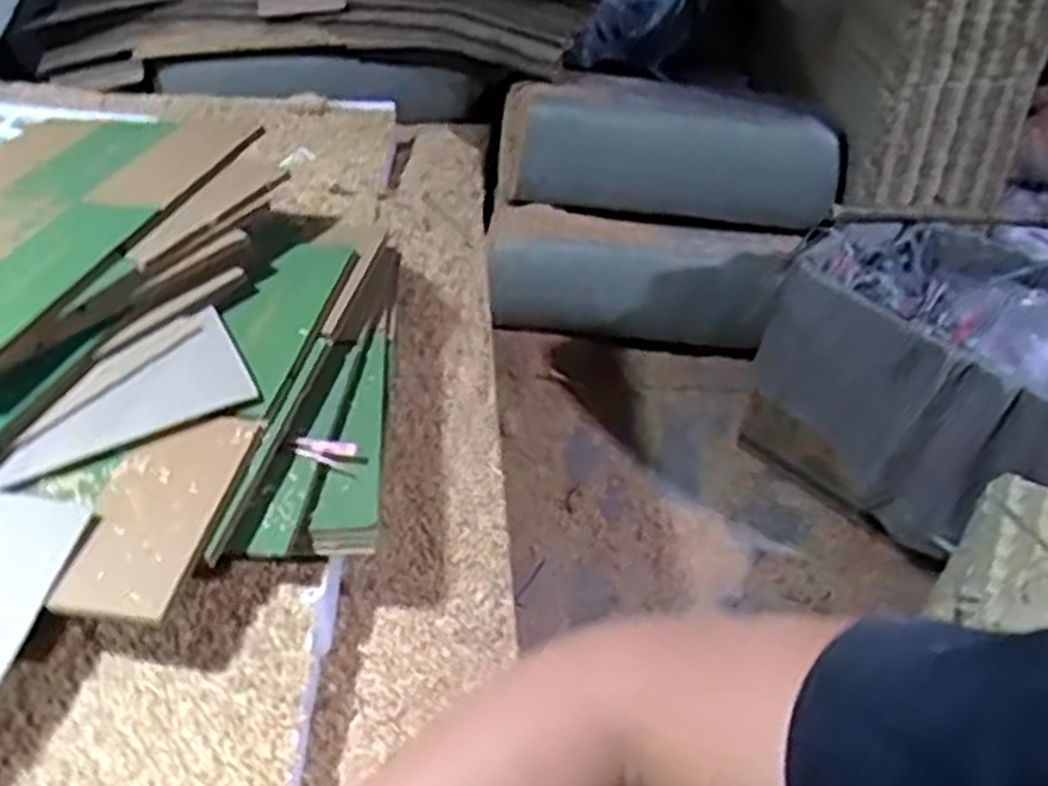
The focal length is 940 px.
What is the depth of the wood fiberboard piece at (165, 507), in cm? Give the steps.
Endpoints: (210, 419), (109, 618)
True size: about 15.0 cm
Apparent size = sqrt((210 - 109)^2 + (618 - 419)^2) = 223 px
Distance from the camera = focal length * true size / apparent size = 940 * 15.0 / 223 = 63.2 cm
